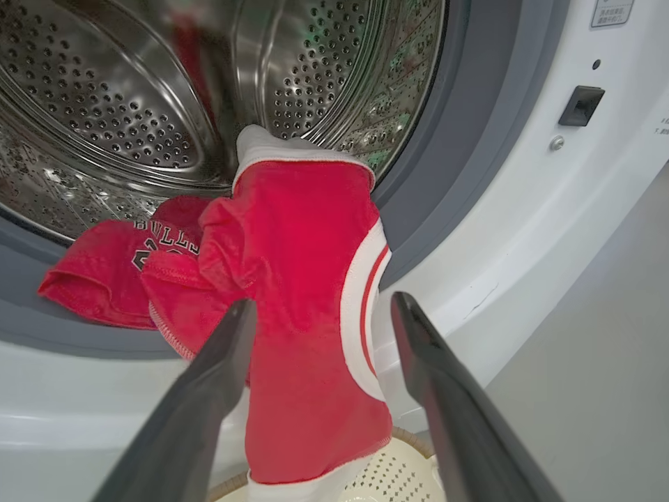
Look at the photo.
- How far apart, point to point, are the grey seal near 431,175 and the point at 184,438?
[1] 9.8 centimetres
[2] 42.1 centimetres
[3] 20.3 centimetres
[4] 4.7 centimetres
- 3
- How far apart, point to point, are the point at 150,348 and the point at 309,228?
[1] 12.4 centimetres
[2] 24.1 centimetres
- 1
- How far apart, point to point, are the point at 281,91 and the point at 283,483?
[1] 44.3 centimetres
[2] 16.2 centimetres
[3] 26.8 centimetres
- 1
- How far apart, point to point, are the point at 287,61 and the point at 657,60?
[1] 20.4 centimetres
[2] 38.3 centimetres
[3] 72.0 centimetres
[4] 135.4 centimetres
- 2
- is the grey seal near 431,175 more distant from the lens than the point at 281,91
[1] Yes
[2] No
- 2
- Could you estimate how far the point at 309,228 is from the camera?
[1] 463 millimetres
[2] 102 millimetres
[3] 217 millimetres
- 3
